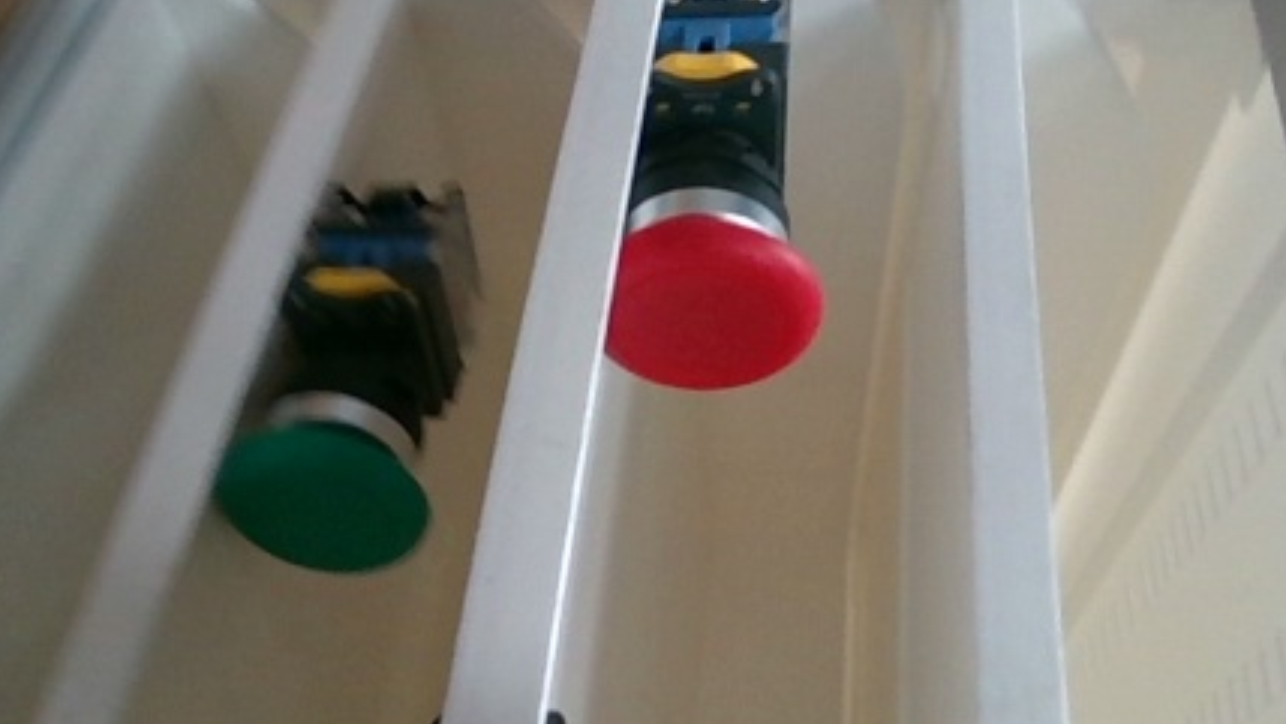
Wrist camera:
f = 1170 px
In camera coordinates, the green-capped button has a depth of 20.9cm.
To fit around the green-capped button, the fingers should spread 3.8cm.
